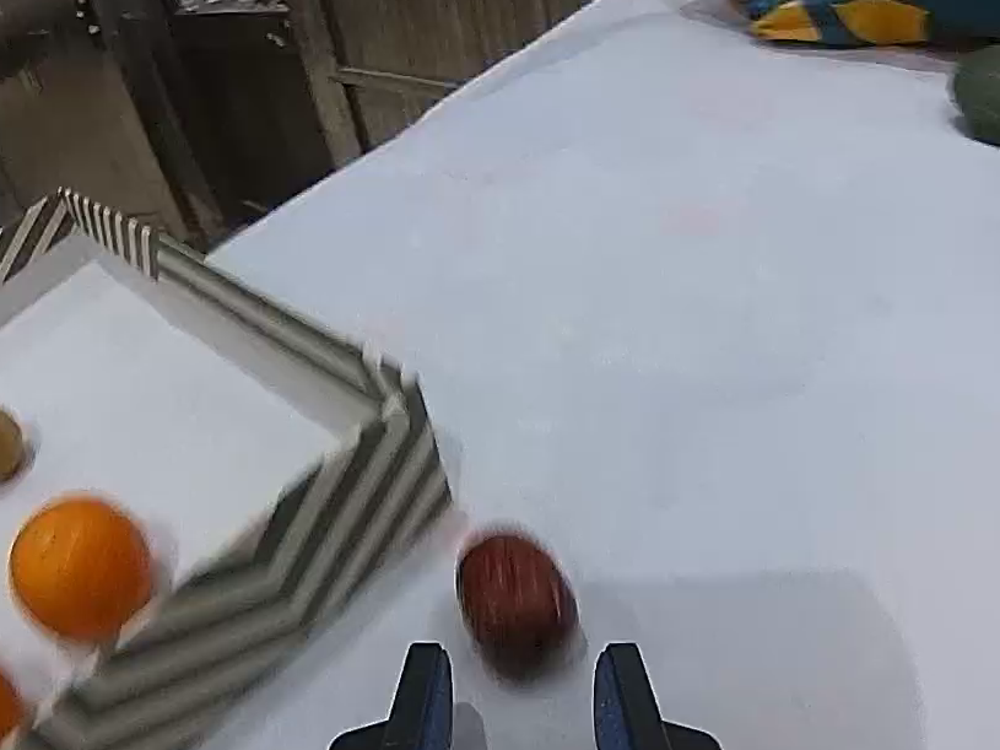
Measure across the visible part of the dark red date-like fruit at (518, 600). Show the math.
Actual size: about 2.0 cm
Opposite edges: (465, 627), (565, 577)
Apparent size = sqrt((565 - 465)^2 + (627 - 577)^2) = 112 px
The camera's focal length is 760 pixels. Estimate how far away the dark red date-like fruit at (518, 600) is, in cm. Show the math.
Depth = focal length * actual size / apparent size = 760 * 2.0 / 112 = 13.6 cm
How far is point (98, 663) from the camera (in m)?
0.109
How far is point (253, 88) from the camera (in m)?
1.403
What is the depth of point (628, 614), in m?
0.143
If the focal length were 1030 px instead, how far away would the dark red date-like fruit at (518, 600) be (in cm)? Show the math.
Depth = focal length * actual size / apparent size = 1030 * 2.0 / 112 = 18.4 cm
